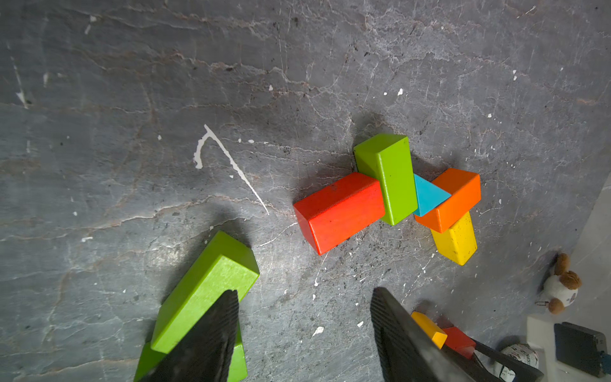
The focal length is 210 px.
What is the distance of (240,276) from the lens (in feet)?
0.414

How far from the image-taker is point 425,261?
249 millimetres

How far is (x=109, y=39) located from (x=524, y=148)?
42.5 cm

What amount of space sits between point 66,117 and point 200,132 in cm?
5.8

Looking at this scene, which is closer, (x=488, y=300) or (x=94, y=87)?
(x=94, y=87)

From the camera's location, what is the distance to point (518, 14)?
21.7 cm

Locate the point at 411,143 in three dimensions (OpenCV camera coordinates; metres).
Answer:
(0.098, -0.036, 0.197)

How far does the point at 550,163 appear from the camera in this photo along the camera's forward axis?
12.70 inches

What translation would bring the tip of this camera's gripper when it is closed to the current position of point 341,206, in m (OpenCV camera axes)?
(0.025, -0.037, 0.049)

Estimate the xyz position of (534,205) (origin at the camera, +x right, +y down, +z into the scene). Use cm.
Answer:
(35.8, 3.0, 33.3)

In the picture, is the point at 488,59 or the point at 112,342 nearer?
the point at 112,342

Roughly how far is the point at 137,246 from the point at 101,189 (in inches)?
1.43

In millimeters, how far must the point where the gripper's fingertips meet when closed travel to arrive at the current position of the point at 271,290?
87

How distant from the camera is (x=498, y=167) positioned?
0.266 meters

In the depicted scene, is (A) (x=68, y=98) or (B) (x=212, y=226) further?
(B) (x=212, y=226)

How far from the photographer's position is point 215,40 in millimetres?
120

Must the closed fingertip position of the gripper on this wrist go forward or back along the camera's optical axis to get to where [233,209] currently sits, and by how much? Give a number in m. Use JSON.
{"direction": "forward", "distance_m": 0.050}

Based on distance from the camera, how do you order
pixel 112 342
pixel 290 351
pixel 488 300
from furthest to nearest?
pixel 488 300 > pixel 290 351 > pixel 112 342

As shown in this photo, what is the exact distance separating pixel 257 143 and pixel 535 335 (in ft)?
1.051

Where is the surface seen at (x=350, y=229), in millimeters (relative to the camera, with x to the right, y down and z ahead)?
(32, 30, 151)

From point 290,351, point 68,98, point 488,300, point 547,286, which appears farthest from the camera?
point 547,286

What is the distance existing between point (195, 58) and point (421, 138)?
190 mm

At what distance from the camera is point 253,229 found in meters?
0.155

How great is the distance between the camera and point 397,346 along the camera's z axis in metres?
0.069

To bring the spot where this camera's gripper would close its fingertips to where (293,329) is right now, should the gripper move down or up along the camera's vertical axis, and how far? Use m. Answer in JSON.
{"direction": "down", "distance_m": 0.070}

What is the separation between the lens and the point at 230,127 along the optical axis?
133mm

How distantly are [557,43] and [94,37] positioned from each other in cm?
44.4
